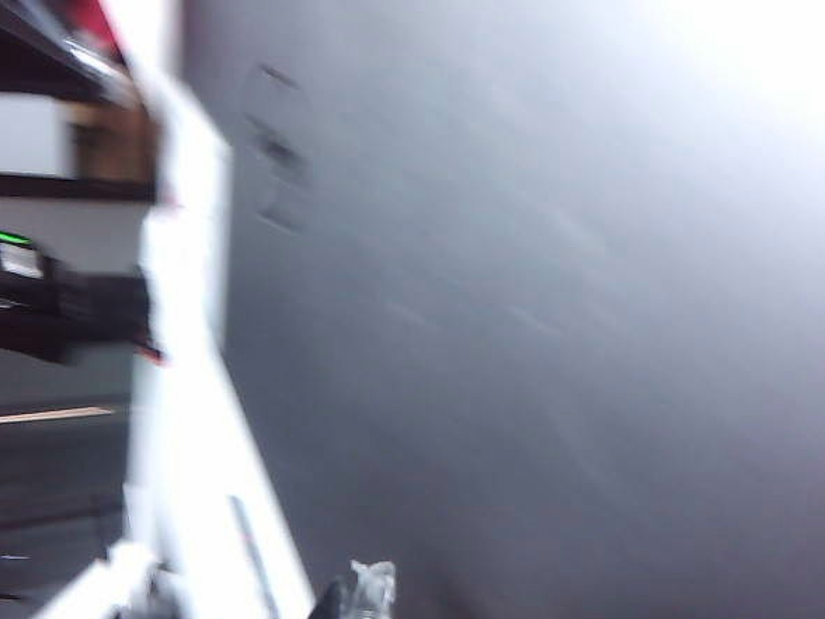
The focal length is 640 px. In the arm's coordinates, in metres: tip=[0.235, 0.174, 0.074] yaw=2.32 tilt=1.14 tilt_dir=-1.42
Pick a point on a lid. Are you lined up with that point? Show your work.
Lid: pixel (543, 351)
Where the gripper would land if it went straight down: (589, 537)
Error right in the image ≈ -0.011 m
Error up in the image ≈ 0.034 m
Image right, in the arm's axes = (cos(yaw), sin(yaw)) = (cos(2.32), sin(2.32)) = (-0.681, 0.732)
Image up, in the arm's axes = (-sin(yaw), cos(yaw)) = (-0.732, -0.681)
Move = error right × image right + error up × image up = -0.011 × (-0.681, 0.732) + 0.034 × (-0.732, -0.681) = (-0.017, -0.031) m
Target = tip + move = (0.235, 0.174) + (-0.017, -0.031) = (0.218, 0.143) m
Length of the move = √((-0.017)² + (-0.031)²) = 0.035 m
Lined up (within 0.02 m)? 0.035 ≥ 0.02, so no
